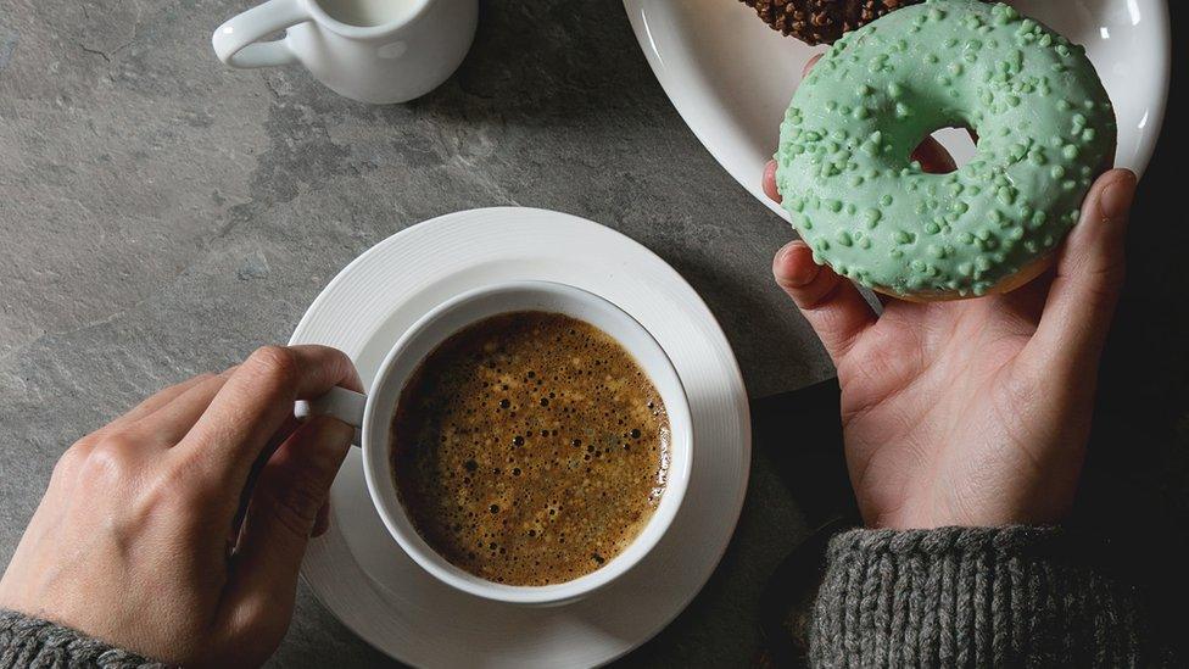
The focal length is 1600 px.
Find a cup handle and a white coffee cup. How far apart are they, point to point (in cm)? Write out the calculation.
Cup handle: pixel (336, 408), depth ≈ 49.7 cm
White coffee cup: pixel (425, 344), depth ≈ 51.3 cm
Difference in the image plane ≈ 3.3 cm
Depth difference = 51.3 - 49.7 = 1.6 cm
Distance = √(difference in the image plane² + depth difference²) = √(3.3² + 1.6²) = 3.7 cm
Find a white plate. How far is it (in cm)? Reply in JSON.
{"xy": [463, 617], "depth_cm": 53.4}
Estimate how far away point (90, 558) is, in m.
0.486
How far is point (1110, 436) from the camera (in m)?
0.591
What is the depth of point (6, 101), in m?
0.599
